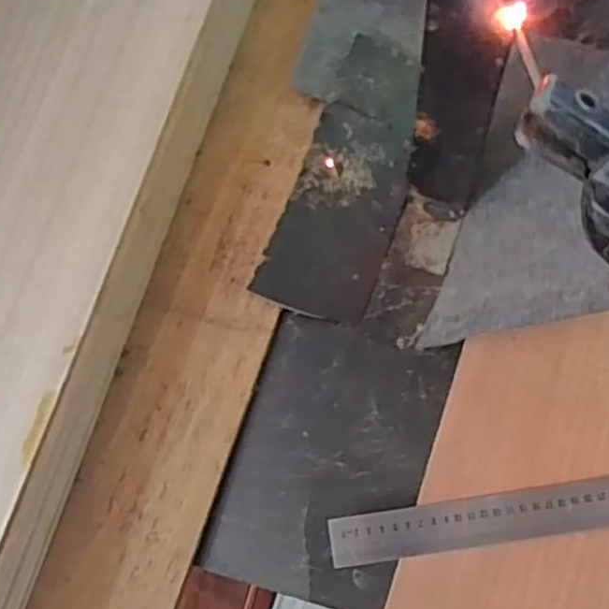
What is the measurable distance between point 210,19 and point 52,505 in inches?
15.82

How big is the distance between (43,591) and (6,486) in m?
0.113

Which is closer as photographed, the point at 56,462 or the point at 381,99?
the point at 56,462

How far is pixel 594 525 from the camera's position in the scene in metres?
0.487

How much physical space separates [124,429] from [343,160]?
0.291 metres

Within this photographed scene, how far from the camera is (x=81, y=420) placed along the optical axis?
1.754 feet

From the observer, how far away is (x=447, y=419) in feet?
1.725

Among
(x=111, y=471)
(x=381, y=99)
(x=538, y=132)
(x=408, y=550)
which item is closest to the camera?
(x=538, y=132)

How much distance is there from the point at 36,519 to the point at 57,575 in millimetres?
59

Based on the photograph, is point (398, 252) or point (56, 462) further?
point (398, 252)

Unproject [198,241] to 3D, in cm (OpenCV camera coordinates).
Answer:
(-8.7, -4.8, 59.7)

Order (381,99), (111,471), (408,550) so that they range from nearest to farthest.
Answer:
(408,550) < (111,471) < (381,99)

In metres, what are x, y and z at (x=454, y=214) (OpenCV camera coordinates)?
(0.129, -0.073, 0.593)

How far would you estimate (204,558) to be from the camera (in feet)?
1.755

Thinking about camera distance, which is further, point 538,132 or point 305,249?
point 305,249

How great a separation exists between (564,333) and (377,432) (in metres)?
0.171

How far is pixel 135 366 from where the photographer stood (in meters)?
0.570

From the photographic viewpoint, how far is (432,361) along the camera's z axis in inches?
21.84

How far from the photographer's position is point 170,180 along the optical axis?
57.7 cm

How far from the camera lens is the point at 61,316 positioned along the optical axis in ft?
1.672

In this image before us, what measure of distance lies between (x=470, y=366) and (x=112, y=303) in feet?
0.925

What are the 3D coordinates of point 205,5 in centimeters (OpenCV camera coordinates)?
(-7.4, -22.5, 57.9)

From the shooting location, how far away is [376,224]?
59.3cm
